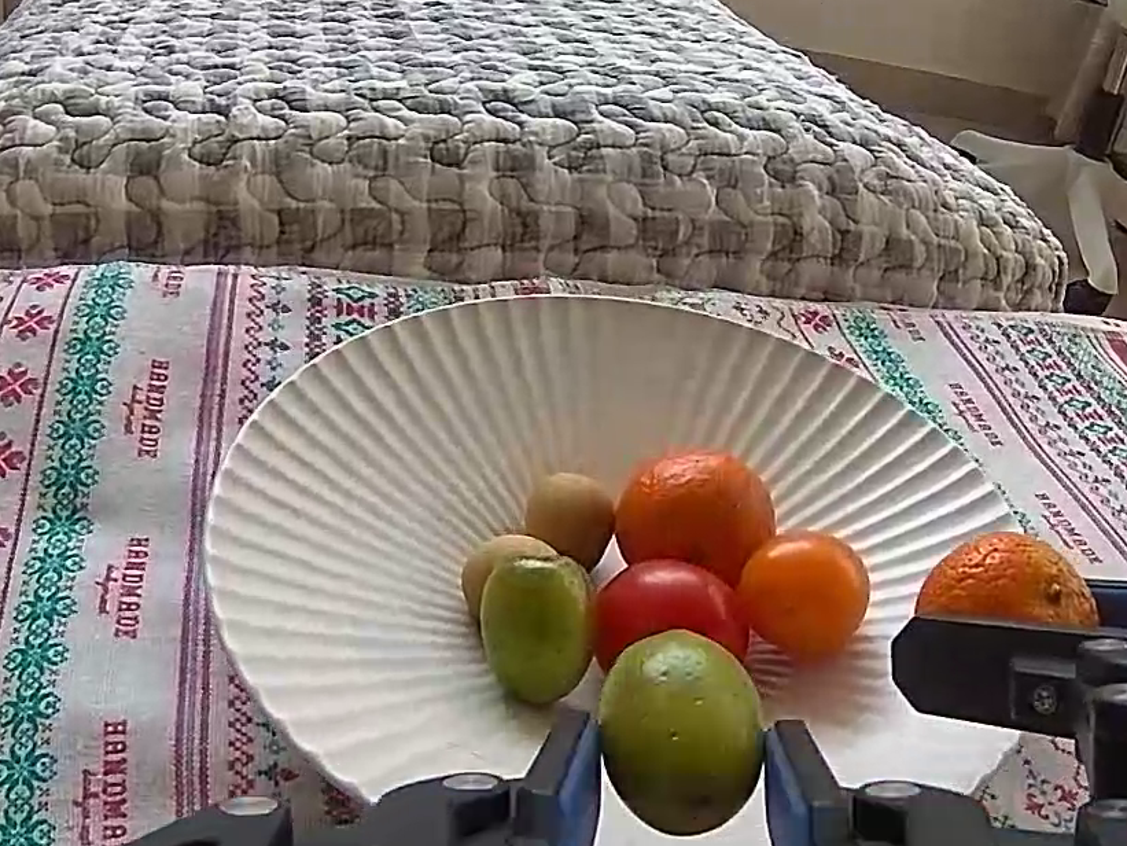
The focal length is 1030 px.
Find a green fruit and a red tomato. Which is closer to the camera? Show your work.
Green fruit: at (677, 714), depth: about 15.0 cm
Red tomato: at (654, 596), depth: about 23.7 cm
Depths: 15.0 < 23.7
Answer: green fruit
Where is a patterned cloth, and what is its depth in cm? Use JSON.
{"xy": [409, 106], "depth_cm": 40.1}
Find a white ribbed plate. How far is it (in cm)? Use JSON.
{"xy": [356, 490], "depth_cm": 26.2}
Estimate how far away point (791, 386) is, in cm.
32.6
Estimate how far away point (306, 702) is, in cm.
19.5
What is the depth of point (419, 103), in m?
0.402
